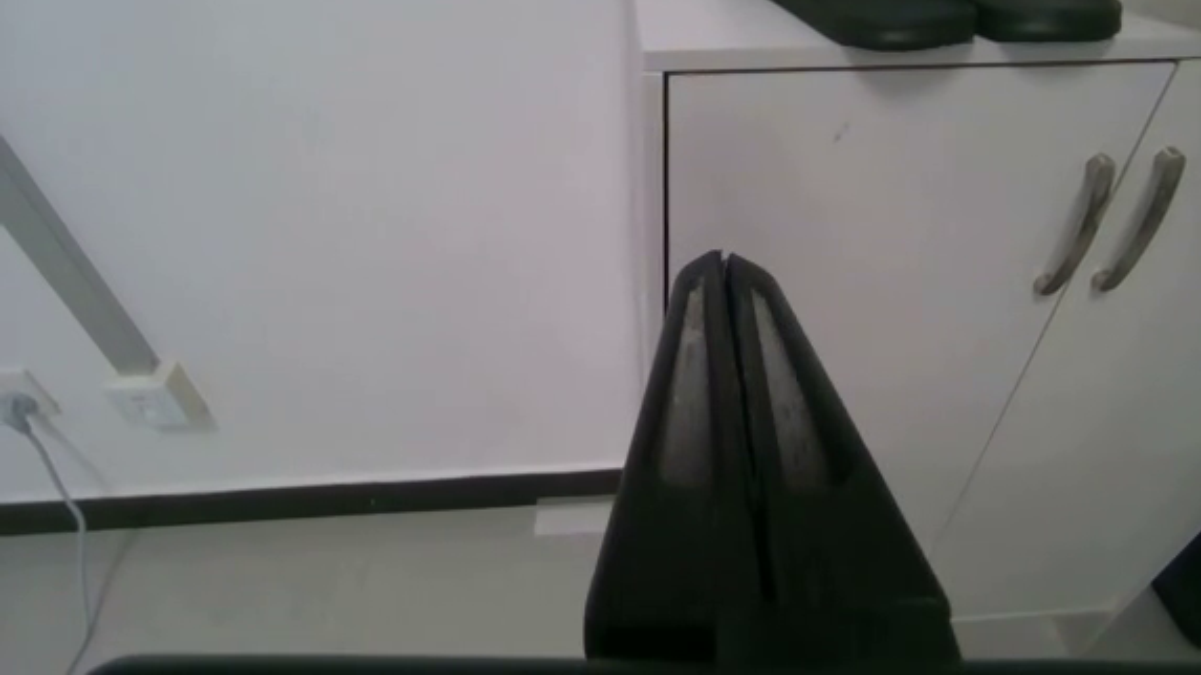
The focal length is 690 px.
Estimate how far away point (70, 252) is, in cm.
64.5
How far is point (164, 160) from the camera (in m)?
0.601
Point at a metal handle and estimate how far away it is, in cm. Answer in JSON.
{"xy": [1097, 191], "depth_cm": 36.1}
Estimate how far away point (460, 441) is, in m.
0.871
